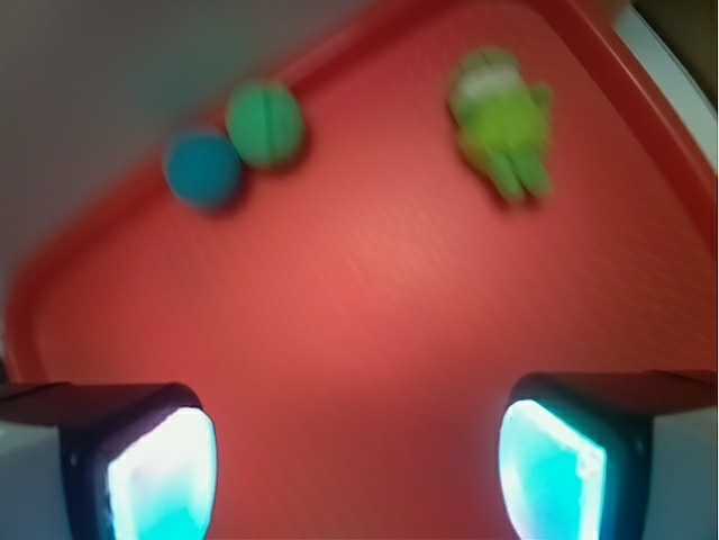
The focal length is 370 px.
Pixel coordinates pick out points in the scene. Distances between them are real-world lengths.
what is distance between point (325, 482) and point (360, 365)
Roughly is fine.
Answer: 0.07 meters
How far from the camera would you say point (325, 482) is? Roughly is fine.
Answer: 0.20 meters
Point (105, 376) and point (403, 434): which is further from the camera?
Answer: point (105, 376)
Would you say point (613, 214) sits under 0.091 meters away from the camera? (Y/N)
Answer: N
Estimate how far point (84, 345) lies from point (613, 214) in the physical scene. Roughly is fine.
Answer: 0.32 meters
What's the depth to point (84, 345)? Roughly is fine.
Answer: 0.23 meters
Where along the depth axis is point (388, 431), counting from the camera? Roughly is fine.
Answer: 0.19 meters
